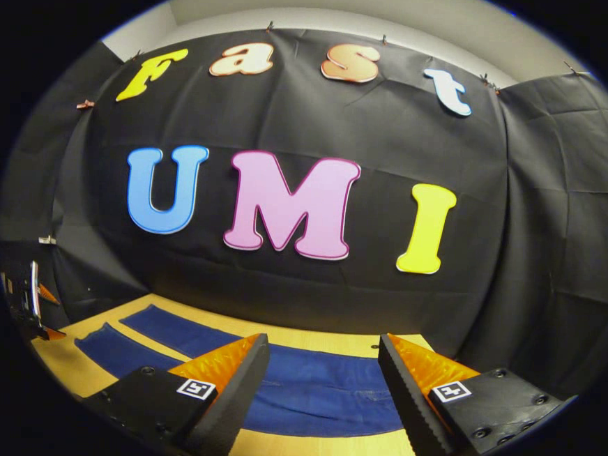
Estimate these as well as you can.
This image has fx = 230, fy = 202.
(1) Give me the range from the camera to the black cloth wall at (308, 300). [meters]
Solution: 0.670
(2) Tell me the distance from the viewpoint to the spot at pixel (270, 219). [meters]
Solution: 0.625
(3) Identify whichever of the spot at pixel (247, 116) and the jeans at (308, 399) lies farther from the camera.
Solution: spot at pixel (247, 116)
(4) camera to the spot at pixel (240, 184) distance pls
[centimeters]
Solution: 61.3
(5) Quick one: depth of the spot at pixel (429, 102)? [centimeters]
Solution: 56.3
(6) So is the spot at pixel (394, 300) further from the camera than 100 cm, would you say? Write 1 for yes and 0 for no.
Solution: 0
